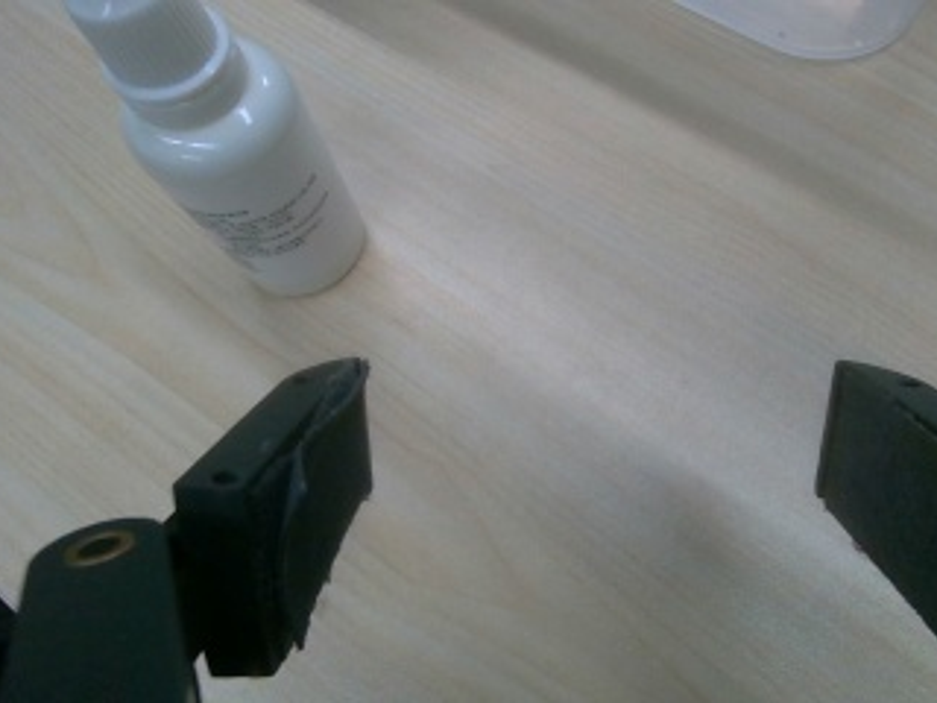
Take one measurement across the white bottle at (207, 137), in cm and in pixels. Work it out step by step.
Actual span ≈ 2.8 cm
Opposite edges: (147, 169), (295, 91)
Span in the image = √((295 - 147)² + (169 - 91)²) = 167 px
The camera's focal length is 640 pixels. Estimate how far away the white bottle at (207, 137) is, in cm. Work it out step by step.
Distance = focal length · actual span / span in the image = 640 · 2.8 / 167 = 10.7 cm
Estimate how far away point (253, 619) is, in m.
0.064
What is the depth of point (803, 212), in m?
0.156
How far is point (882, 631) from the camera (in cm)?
12.6
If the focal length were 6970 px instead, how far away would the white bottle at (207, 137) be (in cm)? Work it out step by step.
Distance = focal length · actual span / span in the image = 6970 · 2.8 / 167 = 116.9 cm
